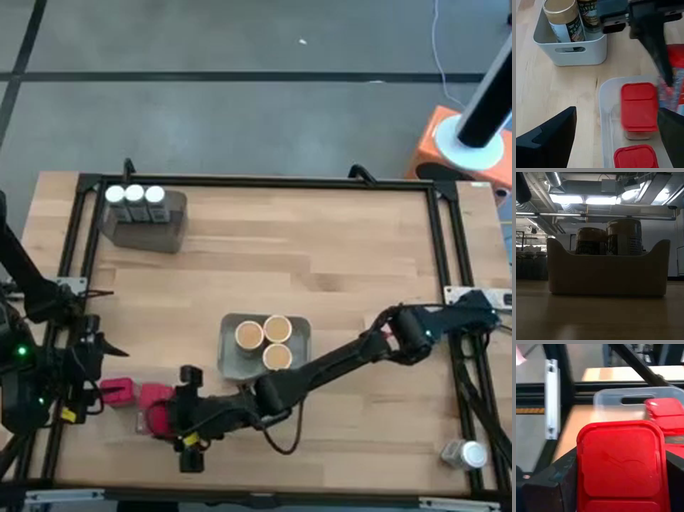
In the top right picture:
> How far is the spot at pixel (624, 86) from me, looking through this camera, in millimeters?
224 millimeters
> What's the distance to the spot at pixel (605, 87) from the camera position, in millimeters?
324 millimeters
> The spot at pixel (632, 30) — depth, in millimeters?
179 millimeters
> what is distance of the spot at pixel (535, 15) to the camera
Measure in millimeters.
452 millimeters
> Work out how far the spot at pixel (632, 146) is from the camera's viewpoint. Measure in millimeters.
186 millimeters
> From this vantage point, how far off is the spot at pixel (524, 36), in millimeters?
417 millimeters
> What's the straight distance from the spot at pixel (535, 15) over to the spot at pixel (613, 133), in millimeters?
387 millimeters
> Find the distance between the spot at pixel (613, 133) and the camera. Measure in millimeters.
281 millimeters
